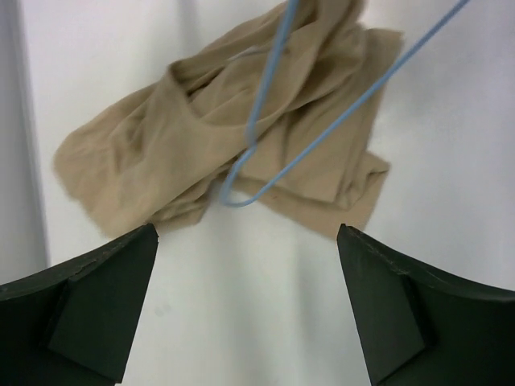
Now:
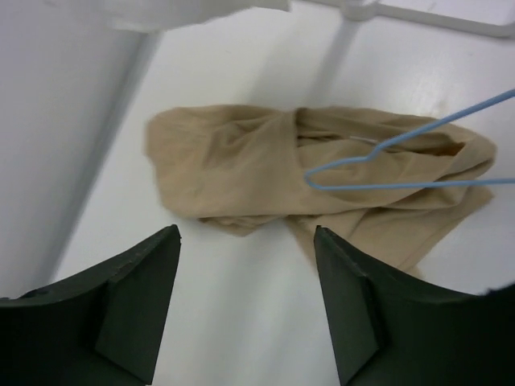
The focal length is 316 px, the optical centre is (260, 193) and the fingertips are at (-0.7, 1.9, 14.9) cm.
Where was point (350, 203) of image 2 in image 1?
[260, 123]
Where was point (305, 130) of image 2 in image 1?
[191, 83]
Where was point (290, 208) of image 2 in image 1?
[211, 162]
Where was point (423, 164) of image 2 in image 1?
[304, 38]
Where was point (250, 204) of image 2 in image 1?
[174, 181]
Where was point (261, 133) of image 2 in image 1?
[152, 109]
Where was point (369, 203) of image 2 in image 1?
[277, 111]
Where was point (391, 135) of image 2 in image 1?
[273, 30]
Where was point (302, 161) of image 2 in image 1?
[198, 111]
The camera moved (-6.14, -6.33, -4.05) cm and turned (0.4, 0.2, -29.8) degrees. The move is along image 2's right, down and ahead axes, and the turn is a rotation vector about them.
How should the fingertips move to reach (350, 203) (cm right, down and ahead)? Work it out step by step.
In image 1: (260, 123)
Lens distortion: small
With the camera's turn undone = (260, 123) rotated by (-0.4, -0.2, 29.8) degrees = (293, 134)
Shift in y = 134 - 203 = -69 px
Pixels from centre = 134 - 193 = -59 px
Depth = (focal length · move down - pixels from centre · move ahead) / shift = (316 · (-6.33) - (-59) · (-4.05)) / (-69) = (-2000.28 - 238.95) / (-69) = -2239.23 / (-69) = 32.5 cm
Right of the camera = (x - centre x) · depth / focal length = (350 - 260) · 32.5 / 316 = 9.3 cm
Down from the camera = (y - centre y) · depth / focal length = (203 - 193) · 32.5 / 316 = 1.0 cm
From the fingertips = (right, down, depth) - fingertips = (9.3, 1.0, 32.5) - (-0.7, 1.9, 14.9) = (10.0, -0.9, 17.6) cm
Would closing now pinch that exact spot? no
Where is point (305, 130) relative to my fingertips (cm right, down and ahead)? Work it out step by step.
In image 1: (191, 83)
Lens distortion: small
With the camera's turn undone = (191, 83) rotated by (-0.4, -0.2, 29.8) degrees = (253, 65)
Shift in y = 65 - 130 = -65 px
Pixels from centre = 65 - 193 = -128 px
Depth = (focal length · move down - pixels from centre · move ahead) / shift = (316 · (-6.33) - (-128) · (-4.05)) / (-65) = (-2000.28 - 518.4) / (-65) = -2518.68 / (-65) = 38.7 cm
Right of the camera = (x - centre x) · depth / focal length = (305 - 260) · 38.7 / 316 = 5.5 cm
Down from the camera = (y - centre y) · depth / focal length = (130 - 193) · 38.7 / 316 = -7.7 cm
From the fingertips = (right, down, depth) - fingertips = (5.5, -7.7, 38.7) - (-0.7, 1.9, 14.9) = (6.2, -9.6, 23.8) cm
Would closing now pinch that exact spot? no
